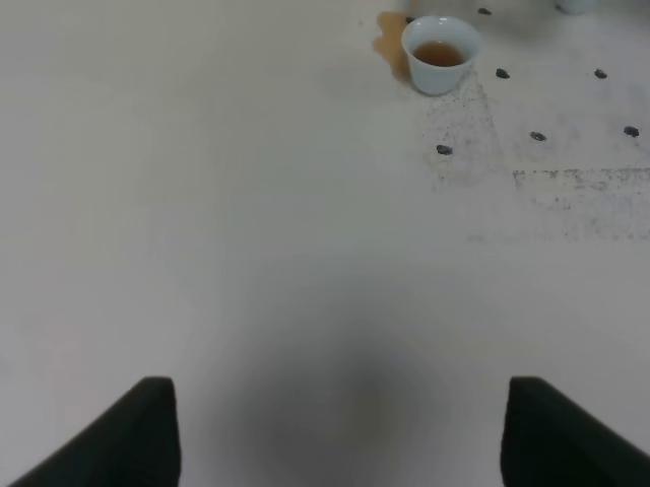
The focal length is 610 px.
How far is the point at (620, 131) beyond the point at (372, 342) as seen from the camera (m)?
0.101
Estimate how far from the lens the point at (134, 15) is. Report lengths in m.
0.519
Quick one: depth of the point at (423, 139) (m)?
0.451
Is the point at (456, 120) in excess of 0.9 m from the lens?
no
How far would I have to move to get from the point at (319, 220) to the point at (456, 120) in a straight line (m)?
0.140
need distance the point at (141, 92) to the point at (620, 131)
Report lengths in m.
0.358
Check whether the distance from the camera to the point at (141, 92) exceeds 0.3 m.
yes
